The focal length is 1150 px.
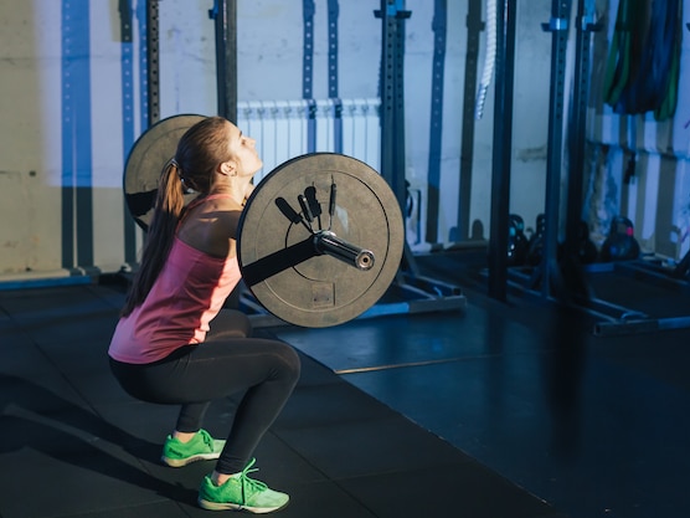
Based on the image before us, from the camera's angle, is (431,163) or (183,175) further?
(431,163)

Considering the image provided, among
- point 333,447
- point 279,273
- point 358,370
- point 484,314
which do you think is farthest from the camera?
point 484,314

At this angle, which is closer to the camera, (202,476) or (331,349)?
(202,476)

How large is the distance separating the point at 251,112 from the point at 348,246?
10.2 ft

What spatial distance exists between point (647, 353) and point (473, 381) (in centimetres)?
83

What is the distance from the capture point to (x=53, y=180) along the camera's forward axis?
5399mm

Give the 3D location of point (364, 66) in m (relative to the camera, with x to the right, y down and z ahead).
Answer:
(0.10, -0.98, 5.88)

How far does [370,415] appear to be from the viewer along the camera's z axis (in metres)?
3.66

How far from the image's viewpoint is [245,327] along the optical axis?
3040 millimetres

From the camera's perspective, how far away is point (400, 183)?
5.28m

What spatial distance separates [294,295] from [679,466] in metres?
1.32

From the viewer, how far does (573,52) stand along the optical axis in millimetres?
6503

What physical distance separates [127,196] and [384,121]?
1997mm

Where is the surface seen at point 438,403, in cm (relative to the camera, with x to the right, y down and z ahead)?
(31, 48, 381)

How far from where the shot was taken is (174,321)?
272 cm

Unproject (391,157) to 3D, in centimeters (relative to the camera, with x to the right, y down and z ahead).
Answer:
(21, -47, 529)

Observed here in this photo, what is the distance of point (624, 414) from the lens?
374 centimetres

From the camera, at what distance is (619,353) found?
4.46m

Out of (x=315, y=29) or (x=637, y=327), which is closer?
(x=637, y=327)

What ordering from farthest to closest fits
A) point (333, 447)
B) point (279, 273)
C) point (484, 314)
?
point (484, 314)
point (333, 447)
point (279, 273)

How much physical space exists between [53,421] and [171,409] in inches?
14.5

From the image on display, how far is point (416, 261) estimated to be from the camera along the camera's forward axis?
6.06 metres

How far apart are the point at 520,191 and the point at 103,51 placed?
2.44 meters
